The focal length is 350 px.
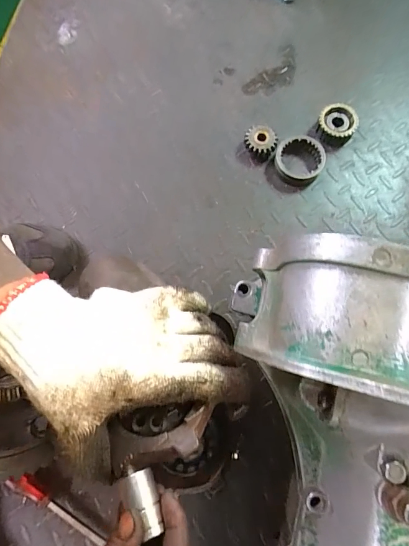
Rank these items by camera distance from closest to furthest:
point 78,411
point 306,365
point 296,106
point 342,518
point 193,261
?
point 306,365 < point 78,411 < point 342,518 < point 193,261 < point 296,106

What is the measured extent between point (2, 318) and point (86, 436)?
0.099m

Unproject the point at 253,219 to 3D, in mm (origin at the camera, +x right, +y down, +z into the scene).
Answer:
(71, -77, 500)

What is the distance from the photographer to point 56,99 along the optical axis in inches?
21.67

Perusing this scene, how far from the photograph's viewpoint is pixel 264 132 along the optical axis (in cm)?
50.4

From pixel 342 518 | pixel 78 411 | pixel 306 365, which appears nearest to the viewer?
pixel 306 365

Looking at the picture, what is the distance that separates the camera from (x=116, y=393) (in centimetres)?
23.1

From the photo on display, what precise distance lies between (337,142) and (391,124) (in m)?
0.095

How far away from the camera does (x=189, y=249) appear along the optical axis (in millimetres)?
485

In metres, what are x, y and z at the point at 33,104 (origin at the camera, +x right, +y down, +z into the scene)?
(-0.264, -0.261, 0.536)

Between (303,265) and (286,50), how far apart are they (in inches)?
19.69

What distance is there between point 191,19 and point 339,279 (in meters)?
0.591

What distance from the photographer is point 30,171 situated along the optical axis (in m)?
0.525

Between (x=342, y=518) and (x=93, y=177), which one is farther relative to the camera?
(x=93, y=177)

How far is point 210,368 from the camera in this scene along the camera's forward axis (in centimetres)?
24.0

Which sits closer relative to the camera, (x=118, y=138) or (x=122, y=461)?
(x=122, y=461)

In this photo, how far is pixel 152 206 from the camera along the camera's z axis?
0.499 metres

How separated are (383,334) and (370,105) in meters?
0.489

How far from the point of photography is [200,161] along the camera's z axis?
0.514 m

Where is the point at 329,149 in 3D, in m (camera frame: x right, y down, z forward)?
(0.188, -0.185, 0.521)

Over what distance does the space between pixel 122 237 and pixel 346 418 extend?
36.5 centimetres

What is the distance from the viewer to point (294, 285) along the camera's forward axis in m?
0.216

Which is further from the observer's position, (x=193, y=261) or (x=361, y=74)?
(x=361, y=74)
